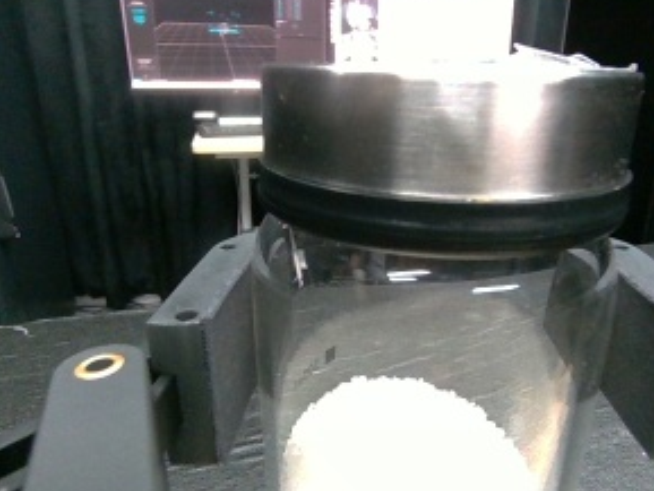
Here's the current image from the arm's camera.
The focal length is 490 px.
Which has the larger distance to the camera, the steel lid at pixel x=446, y=139 or point x=121, y=159?
=> point x=121, y=159
Which has the larger distance to the camera, point x=218, y=26 or point x=424, y=417?
=> point x=218, y=26
Which has the larger distance to the camera, point x=150, y=30 or point x=363, y=417?
=> point x=150, y=30
Which has the larger distance to the camera, point x=406, y=383 or point x=234, y=93?
=> point x=234, y=93
Any idea how far the steel lid at pixel x=446, y=139 is from point x=121, y=159 in metres? Digits only.
=> 2.137
